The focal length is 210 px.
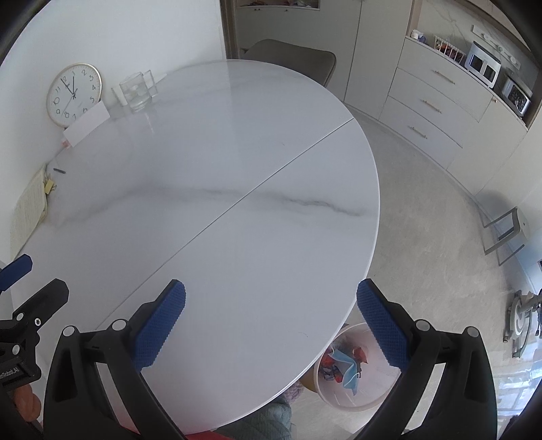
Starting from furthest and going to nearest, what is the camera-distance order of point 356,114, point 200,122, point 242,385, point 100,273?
point 356,114 > point 200,122 > point 100,273 > point 242,385

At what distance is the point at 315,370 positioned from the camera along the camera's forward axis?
15.21 inches

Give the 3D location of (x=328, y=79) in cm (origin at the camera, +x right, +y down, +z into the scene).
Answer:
(18.9, -46.7, 54.1)

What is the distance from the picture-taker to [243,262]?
0.936 ft

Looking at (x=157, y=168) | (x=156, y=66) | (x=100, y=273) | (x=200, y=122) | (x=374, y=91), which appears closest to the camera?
(x=100, y=273)

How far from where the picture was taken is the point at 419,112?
1.231 meters

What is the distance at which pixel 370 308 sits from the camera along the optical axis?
0.089 m

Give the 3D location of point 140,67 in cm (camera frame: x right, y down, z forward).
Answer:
(-53.4, -64.2, 55.2)

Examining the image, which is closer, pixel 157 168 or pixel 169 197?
pixel 169 197

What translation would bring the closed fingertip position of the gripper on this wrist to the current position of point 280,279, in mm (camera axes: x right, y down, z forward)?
(12, 39, 144)

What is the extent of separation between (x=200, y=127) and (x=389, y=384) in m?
0.815

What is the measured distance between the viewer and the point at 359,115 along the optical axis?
169.9cm

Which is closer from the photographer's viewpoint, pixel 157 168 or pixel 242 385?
pixel 242 385

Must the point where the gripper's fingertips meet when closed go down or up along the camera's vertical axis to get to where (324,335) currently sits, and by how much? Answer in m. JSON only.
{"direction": "down", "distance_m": 0.109}

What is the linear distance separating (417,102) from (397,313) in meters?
1.899

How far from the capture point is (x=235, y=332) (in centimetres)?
23.9

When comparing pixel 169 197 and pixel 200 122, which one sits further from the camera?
pixel 200 122

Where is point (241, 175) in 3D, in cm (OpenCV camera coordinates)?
(-5.1, -8.3, 35.8)

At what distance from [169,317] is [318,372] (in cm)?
65.8

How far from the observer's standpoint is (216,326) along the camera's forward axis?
243 mm

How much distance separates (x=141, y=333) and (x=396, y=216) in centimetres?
141.0

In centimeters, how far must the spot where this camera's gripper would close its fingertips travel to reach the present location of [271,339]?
15.4

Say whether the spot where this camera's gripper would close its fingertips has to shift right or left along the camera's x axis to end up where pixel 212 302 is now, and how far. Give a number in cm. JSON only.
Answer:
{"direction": "left", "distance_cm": 7.8}

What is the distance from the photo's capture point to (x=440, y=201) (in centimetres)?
123.2

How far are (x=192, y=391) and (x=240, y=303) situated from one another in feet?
0.490

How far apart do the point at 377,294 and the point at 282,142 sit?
36.9 cm

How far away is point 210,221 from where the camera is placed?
316 mm
